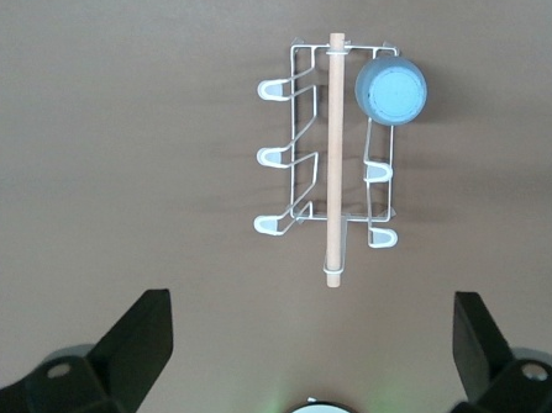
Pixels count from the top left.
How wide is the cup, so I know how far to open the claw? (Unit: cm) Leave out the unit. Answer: 7.4
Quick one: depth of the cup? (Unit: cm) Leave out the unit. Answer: 44.9
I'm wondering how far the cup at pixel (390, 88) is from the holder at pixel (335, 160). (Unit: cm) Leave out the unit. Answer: 8.6
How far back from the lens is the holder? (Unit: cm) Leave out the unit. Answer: 45.5
